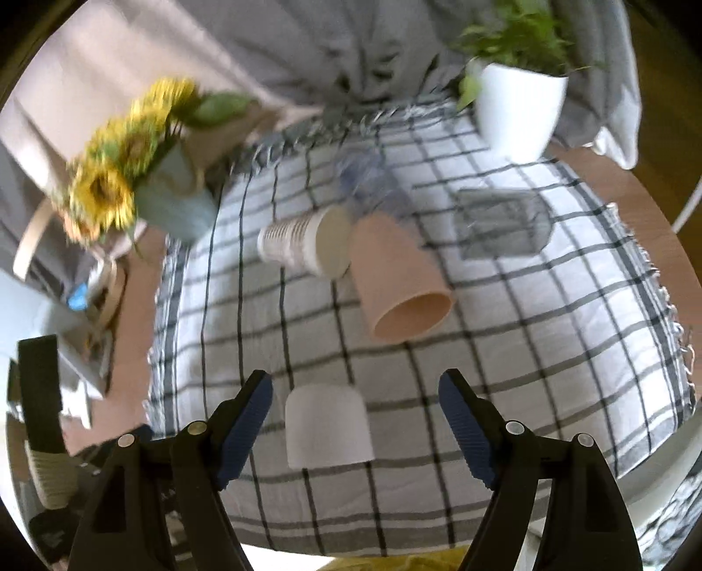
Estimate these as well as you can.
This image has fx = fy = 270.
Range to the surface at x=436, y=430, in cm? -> It's about 20.5 centimetres away.
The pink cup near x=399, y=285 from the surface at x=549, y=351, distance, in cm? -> About 16.3 centimetres apart.
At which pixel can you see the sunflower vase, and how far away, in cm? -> x=176, y=197, 32.0 centimetres
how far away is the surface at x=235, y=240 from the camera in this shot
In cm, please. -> That's 37.5 centimetres.
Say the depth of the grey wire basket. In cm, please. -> I don't see any grey wire basket in this image.
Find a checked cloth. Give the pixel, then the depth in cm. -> x=504, y=352, 21.7 centimetres
